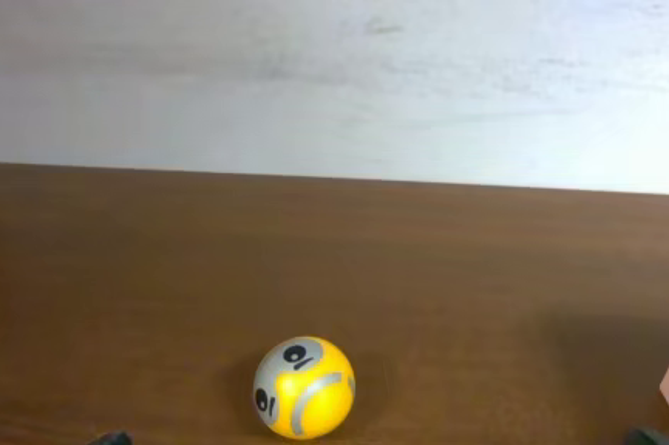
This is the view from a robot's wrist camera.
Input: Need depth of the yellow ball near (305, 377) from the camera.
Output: Approximately 26.8 cm
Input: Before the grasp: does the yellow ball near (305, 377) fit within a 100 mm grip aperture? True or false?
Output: True
